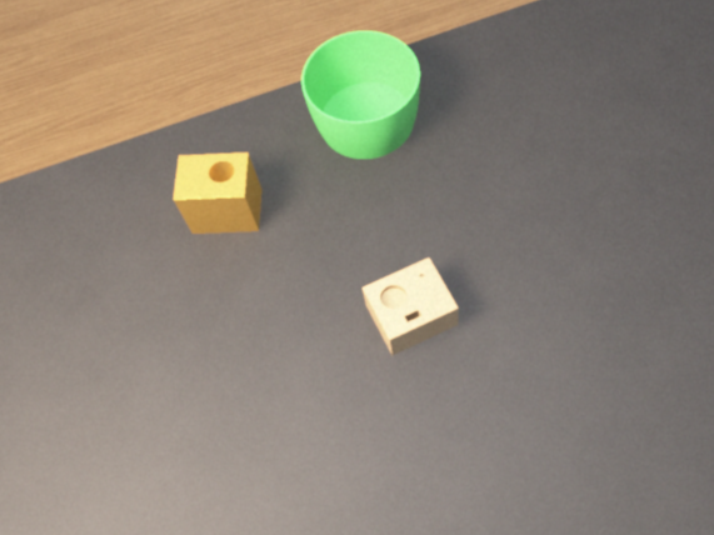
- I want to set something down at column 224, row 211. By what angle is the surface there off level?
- About 90 degrees
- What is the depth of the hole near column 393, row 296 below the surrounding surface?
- About 0.7 cm
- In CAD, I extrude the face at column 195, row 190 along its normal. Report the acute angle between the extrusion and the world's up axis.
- About 0 degrees
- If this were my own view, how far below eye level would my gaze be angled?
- About 61 degrees
